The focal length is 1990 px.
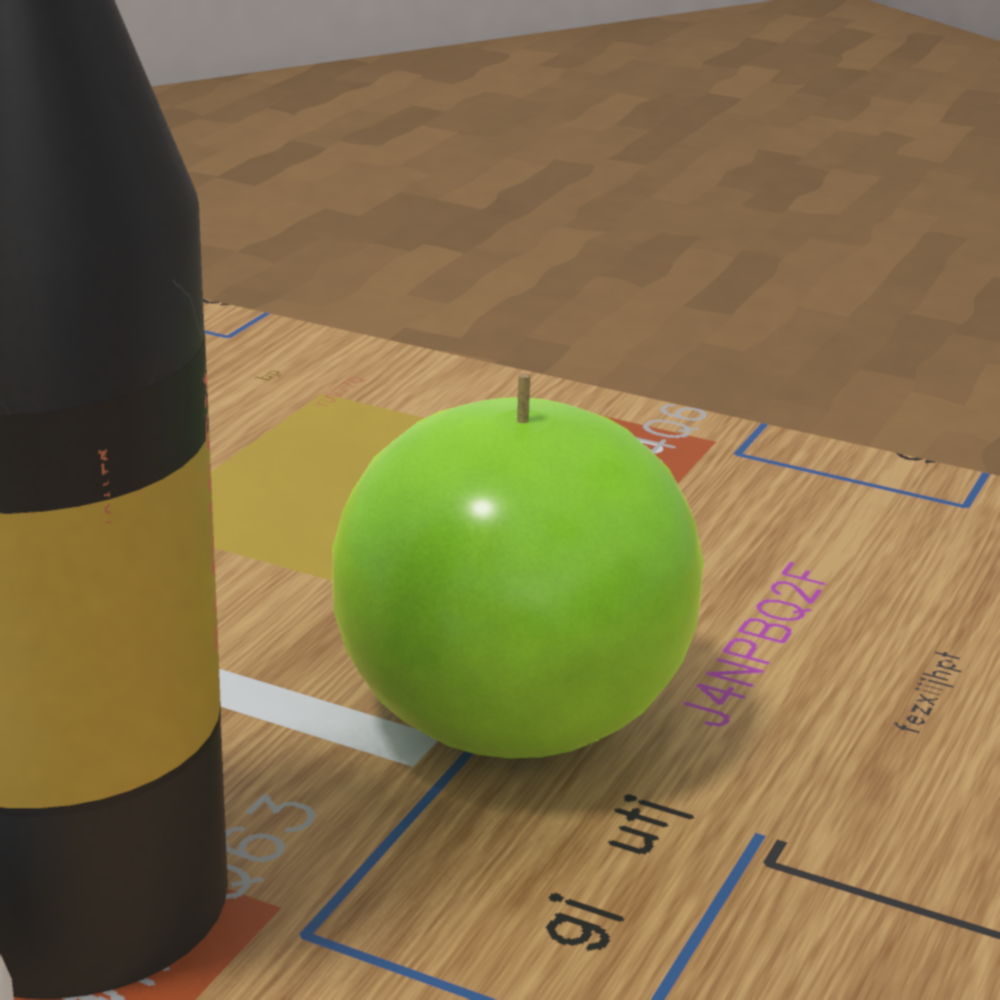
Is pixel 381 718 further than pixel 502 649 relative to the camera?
Yes

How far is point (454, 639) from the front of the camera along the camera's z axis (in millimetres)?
387

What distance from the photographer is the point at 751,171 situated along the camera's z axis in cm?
275.7

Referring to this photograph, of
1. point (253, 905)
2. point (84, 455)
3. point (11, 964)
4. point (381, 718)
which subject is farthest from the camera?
point (381, 718)

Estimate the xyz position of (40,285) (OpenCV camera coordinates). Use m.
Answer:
(-0.068, -0.032, 0.295)

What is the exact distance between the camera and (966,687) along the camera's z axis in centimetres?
45.6

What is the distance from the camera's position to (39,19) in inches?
11.42

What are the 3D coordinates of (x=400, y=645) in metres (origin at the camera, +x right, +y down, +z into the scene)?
(-0.020, 0.029, 0.394)

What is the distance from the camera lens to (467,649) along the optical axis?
1.270 feet

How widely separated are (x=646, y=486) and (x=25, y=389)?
143mm

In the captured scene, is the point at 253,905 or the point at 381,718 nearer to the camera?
the point at 253,905

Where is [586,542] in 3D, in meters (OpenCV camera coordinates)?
(0.017, 0.008, 0.387)

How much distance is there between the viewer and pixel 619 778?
42.1cm

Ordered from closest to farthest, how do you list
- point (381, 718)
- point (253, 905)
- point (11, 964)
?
point (11, 964) → point (253, 905) → point (381, 718)

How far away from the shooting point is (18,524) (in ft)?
1.02

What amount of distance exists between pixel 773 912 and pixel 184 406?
15.3 cm

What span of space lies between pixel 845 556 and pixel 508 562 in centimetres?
15.3

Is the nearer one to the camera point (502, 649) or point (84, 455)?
point (84, 455)

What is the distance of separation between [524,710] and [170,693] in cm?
8.1

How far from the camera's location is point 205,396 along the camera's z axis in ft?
1.10

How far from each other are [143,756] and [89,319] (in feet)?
0.27

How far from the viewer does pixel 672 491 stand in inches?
16.11

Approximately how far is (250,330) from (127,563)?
0.32 metres
